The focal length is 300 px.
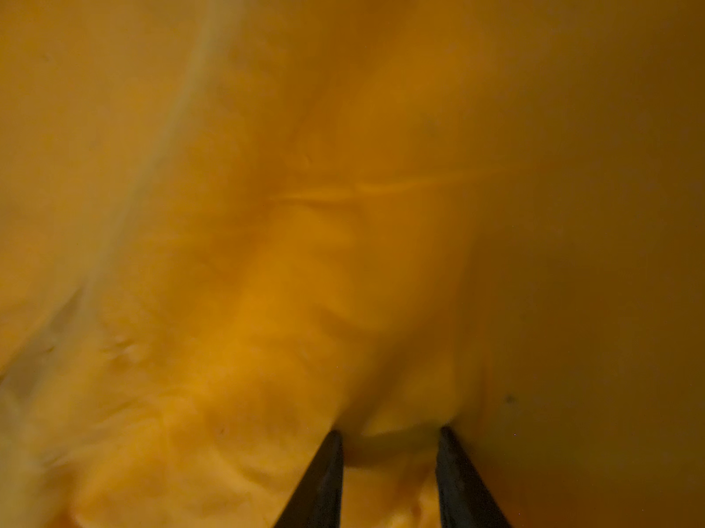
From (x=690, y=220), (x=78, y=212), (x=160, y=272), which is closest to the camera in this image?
(x=690, y=220)

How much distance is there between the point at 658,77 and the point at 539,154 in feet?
0.096

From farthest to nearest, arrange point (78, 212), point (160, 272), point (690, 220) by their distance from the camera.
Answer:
point (78, 212) → point (160, 272) → point (690, 220)

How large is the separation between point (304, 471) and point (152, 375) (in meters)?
0.061

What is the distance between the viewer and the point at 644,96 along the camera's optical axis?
67mm

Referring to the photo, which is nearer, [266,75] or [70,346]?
[266,75]

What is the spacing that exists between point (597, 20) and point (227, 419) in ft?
0.504

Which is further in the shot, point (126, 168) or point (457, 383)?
point (126, 168)

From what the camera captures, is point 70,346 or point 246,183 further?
point 70,346

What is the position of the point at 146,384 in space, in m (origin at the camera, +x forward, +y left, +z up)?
(0.112, 0.071, -0.040)

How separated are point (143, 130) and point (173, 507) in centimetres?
13.0

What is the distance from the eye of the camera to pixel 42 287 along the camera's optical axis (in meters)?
0.131

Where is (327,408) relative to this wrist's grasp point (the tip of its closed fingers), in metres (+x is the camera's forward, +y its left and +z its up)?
(0.006, 0.017, 0.009)

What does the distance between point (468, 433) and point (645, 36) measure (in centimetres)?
10.8

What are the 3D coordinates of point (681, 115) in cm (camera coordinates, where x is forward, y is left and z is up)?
(6.4, -7.9, 3.4)

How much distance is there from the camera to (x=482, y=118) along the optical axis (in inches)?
3.12

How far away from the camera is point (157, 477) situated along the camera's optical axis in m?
0.119

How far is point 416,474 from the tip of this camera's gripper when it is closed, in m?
0.018

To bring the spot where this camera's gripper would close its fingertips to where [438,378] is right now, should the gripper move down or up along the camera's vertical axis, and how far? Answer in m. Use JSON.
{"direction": "up", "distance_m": 0.020}

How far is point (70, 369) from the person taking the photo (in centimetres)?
11.7

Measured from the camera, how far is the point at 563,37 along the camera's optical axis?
0.235 feet

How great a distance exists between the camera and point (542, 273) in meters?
0.081

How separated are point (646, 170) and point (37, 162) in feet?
0.676

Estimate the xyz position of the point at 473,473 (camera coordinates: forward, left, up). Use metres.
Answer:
(0.069, -0.030, -0.048)

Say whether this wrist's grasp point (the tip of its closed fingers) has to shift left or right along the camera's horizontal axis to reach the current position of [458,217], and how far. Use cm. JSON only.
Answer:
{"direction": "right", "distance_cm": 2.2}

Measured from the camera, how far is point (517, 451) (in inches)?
3.33

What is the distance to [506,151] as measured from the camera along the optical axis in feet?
0.260
